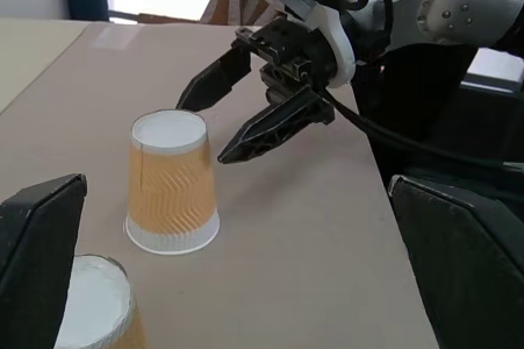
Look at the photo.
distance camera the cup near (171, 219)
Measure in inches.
about 12.0 inches
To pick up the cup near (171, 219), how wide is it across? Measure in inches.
about 2.2 inches
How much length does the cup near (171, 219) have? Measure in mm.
about 99 millimetres
